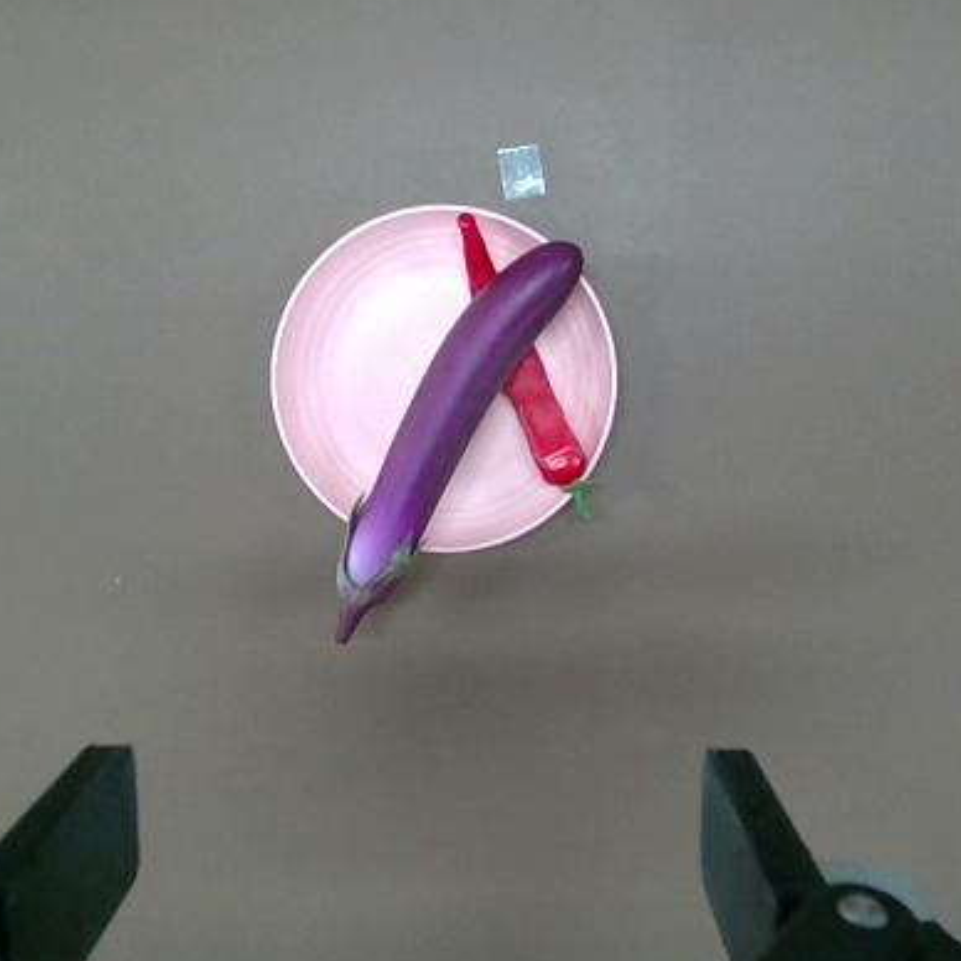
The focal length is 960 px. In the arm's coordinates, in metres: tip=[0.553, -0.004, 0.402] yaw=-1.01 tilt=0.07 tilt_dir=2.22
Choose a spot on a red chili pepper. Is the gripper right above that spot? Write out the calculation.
Red chili pepper: at (556, 447)
Spot straight below the gripper: (514, 449)
Error right in the picture ~ 0.024 m
Error up in the picture ~ 0.004 m
Picture right, in the arm's axes = (cos(yaw), sin(yaw)) = (cos(-1.01), sin(-1.01)) = (0.532, -0.847)
Picture up, in the arm's axes = (-sin(yaw), cos(yaw)) = (0.847, 0.532)
Move = error right * picture right + error up * picture up = 0.024 * (0.532, -0.847) + 0.004 * (0.847, 0.532) = (0.016, -0.018) m
Goal = tip + move = (0.553, -0.004) + (0.016, -0.018) = (0.569, -0.022) m
Length of the move = sqrt(0.016**2 + (-0.018)**2) = 0.024 m
Lined up (within 0.02 m)? 0.024 >= 0.02, so no
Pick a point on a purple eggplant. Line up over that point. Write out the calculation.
Purple eggplant: at (511, 310)
Spot straight below the gripper: (514, 449)
Error right in the picture ~ 0.001 m
Error up in the picture ~ 0.079 m
Picture right, in the arm's axes = (cos(yaw), sin(yaw)) = (cos(-1.01), sin(-1.01)) = (0.532, -0.847)
Picture up, in the arm's axes = (-sin(yaw), cos(yaw)) = (0.847, 0.532)
Move = error right * picture right + error up * picture up = 0.001 * (0.532, -0.847) + 0.079 * (0.847, 0.532) = (0.067, 0.041) m
Goal = tip + move = (0.553, -0.004) + (0.067, 0.041) = (0.620, 0.037) m
Length of the move = sqrt(0.067**2 + 0.041**2) = 0.079 m
Lined up before moving (within 0.02 m)? 0.079 >= 0.02, so no
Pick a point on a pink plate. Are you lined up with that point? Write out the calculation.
Pink plate: at (372, 308)
Spot straight below the gripper: (514, 449)
Error right in the picture ~ -0.082 m
Error up in the picture ~ 0.083 m
Picture right, in the arm's axes = (cos(yaw), sin(yaw)) = (cos(-1.01), sin(-1.01)) = (0.532, -0.847)
Picture up, in the arm's axes = (-sin(yaw), cos(yaw)) = (0.847, 0.532)
Move = error right * picture right + error up * picture up = -0.082 * (0.532, -0.847) + 0.083 * (0.847, 0.532) = (0.027, 0.114) m
Goal = tip + move = (0.553, -0.004) + (0.027, 0.114) = (0.580, 0.110) m
Length of the move = sqrt(0.027**2 + 0.114**2) = 0.117 m
Lined up (within 0.02 m)? 0.117 >= 0.02, so no
